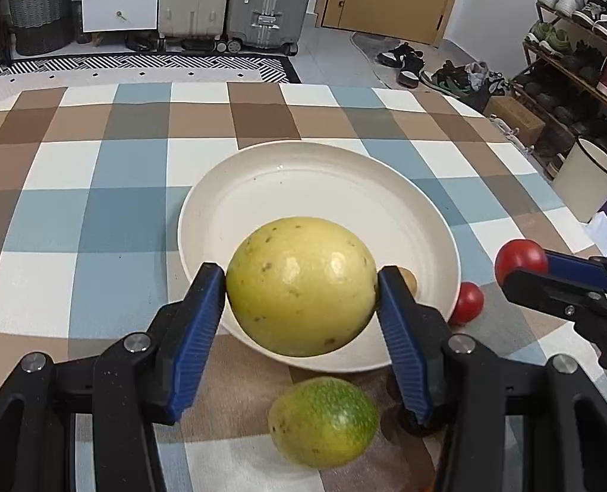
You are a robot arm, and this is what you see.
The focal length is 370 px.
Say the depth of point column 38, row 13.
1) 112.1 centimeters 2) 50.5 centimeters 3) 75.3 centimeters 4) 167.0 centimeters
1)
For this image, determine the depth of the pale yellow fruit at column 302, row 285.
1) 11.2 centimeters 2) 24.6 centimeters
1)
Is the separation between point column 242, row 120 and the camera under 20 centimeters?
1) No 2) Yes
1)
